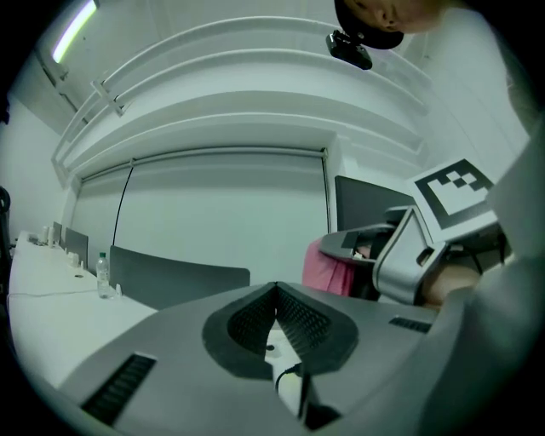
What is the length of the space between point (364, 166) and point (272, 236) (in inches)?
28.15

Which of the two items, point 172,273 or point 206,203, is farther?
point 206,203

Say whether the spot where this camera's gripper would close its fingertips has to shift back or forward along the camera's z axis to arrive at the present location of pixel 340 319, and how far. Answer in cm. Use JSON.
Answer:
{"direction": "back", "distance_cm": 6.0}

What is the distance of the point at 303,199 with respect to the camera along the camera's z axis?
0.804m

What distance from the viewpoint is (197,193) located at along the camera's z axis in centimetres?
79.0

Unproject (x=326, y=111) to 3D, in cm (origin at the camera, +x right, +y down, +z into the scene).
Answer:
(37.7, -75.4, 71.9)

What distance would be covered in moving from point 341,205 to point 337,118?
38.17 inches

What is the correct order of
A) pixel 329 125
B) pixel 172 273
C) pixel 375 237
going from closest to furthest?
pixel 375 237 < pixel 172 273 < pixel 329 125

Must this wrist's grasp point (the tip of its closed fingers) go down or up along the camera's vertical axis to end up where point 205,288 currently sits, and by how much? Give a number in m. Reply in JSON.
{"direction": "down", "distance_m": 0.215}

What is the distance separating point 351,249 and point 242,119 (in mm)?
899

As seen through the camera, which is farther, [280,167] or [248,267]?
[280,167]

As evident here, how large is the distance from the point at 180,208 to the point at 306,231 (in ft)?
2.765

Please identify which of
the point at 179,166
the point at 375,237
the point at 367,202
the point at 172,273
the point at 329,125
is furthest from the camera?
the point at 179,166

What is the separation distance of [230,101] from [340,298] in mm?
1094

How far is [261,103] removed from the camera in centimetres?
69.8

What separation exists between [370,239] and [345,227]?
0.096 m

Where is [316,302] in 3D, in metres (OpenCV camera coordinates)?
(0.027, 0.053, 0.070)

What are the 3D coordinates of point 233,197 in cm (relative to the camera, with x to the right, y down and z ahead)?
(-25.0, -12.9, 79.1)

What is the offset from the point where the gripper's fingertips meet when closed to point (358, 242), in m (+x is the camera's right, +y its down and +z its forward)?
(0.075, -0.030, 0.001)

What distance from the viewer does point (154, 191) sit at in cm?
78.6

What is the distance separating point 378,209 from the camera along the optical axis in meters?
0.207

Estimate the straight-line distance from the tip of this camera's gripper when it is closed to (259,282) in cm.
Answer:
67.8

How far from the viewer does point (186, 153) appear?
0.831m

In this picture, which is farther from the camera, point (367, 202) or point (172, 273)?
point (172, 273)

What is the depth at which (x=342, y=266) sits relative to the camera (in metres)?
0.131

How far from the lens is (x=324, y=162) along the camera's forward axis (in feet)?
2.802

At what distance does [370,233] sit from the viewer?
10.4 cm
